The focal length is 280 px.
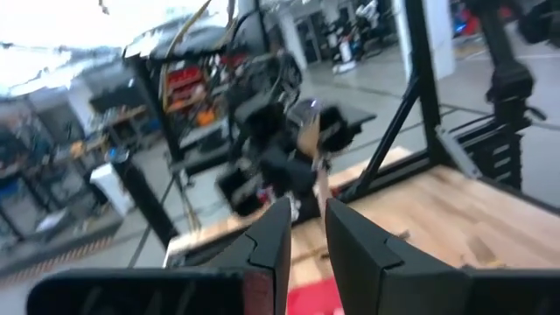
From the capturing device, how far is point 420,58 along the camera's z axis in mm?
629

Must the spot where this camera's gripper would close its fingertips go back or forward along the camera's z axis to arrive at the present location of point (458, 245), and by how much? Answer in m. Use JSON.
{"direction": "forward", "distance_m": 0.379}

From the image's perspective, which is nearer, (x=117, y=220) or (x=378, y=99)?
(x=117, y=220)

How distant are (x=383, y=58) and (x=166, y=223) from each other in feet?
16.241

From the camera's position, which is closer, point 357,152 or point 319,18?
point 357,152

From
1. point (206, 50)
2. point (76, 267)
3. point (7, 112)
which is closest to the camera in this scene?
point (206, 50)

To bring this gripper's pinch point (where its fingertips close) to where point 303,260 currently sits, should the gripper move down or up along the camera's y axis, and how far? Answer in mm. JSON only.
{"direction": "down", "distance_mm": 188}

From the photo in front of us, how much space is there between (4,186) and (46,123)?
1.424 m

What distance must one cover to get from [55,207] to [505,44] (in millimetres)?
5104

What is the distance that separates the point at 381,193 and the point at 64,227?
14.862ft

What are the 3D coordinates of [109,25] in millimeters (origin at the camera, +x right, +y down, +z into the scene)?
(-2674, -2080, 4343)

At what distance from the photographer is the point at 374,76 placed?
4.917m

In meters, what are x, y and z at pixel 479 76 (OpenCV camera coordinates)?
(2.577, -1.090, 3.660)

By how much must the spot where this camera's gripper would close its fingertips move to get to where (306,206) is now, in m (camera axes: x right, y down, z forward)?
(0.050, 0.096, 0.591)

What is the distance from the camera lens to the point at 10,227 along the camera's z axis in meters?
3.560

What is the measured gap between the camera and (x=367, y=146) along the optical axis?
2.860m

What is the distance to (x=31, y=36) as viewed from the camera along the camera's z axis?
375.6 cm

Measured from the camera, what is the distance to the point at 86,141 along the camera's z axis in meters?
4.386

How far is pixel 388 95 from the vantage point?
3.976 meters

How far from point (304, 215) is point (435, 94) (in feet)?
1.392

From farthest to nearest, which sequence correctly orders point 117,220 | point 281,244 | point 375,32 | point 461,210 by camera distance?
point 375,32 → point 117,220 → point 461,210 → point 281,244

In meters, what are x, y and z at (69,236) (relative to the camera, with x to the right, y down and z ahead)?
(-2.607, 0.938, 3.432)

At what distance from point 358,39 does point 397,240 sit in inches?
228.07

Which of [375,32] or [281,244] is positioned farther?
[375,32]

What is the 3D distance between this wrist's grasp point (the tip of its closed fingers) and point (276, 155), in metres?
0.231

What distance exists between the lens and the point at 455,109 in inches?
119.16

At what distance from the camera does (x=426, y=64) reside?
63.5 centimetres
